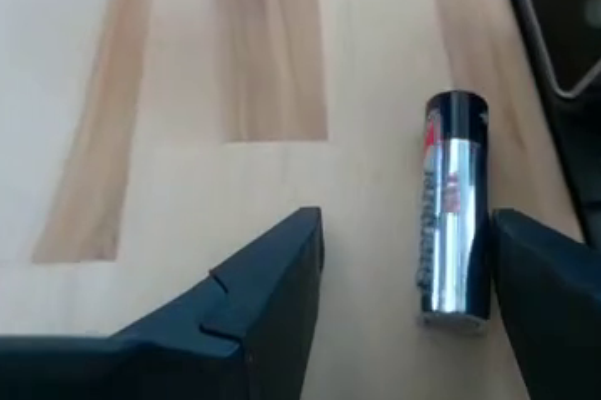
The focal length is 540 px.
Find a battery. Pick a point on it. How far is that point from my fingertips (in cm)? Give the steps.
Where the fingertips would meet: at (408, 238), depth ~ 11.0 cm
Battery: at (451, 271), depth ~ 10.0 cm
Forward = object depth - fingertip depth = 10.0 - 11.0 = -1.0 cm
Right of the fingertips ~ 0.7 cm
Down from the fingertips ~ 0.4 cm
Straight-line distance = sqrt(forward**2 + right**2 + down**2) = sqrt((-1.0)**2 + 0.7**2 + 0.4**2) = 1.3 cm
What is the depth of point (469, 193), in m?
0.107
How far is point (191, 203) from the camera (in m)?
0.113
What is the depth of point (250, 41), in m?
0.136
